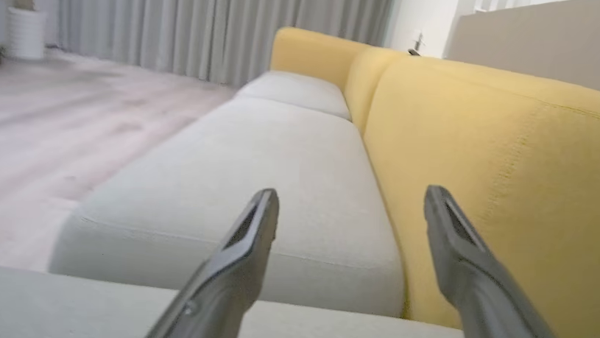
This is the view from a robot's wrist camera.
Input: how much behind pixel (475,300) is pixel (442,65)
A rough figure will do.
Output: The gap is 82cm.
